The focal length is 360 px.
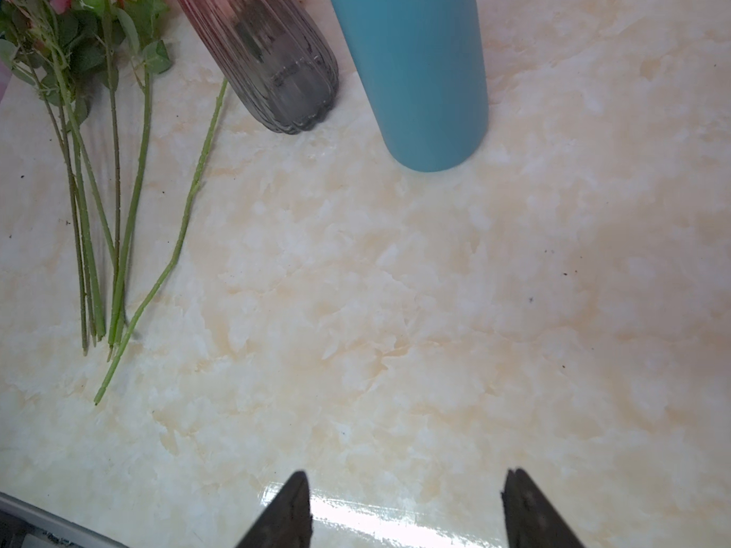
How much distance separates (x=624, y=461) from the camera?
0.224 meters

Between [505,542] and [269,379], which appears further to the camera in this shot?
[269,379]

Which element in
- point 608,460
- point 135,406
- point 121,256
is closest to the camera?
point 608,460

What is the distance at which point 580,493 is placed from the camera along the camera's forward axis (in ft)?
0.752

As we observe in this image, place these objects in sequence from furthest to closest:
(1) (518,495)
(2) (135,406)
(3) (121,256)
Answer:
(3) (121,256), (2) (135,406), (1) (518,495)

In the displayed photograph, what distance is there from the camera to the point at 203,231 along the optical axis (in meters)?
0.411

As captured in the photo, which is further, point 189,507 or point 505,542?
point 189,507

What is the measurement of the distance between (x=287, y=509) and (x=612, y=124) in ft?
1.145

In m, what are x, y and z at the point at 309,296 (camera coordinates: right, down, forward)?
(-0.051, 0.021, 0.345)

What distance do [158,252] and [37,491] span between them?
255 mm

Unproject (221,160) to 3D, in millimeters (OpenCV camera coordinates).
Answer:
(-160, -119, 429)

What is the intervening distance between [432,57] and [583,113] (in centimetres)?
16.6

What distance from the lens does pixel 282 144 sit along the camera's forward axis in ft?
1.326

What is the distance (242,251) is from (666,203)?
1.260ft

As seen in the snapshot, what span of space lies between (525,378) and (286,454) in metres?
0.210

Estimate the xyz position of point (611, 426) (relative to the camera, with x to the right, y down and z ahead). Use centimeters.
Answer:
(17.6, 10.2, 23.2)

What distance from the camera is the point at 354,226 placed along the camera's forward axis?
0.347 metres

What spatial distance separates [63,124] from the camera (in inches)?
20.04

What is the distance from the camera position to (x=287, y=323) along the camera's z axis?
1.133 feet

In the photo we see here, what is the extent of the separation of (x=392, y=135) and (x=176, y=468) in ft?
1.128

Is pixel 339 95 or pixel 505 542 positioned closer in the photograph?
pixel 505 542

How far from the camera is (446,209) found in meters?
0.318

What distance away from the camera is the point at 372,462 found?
0.286 m
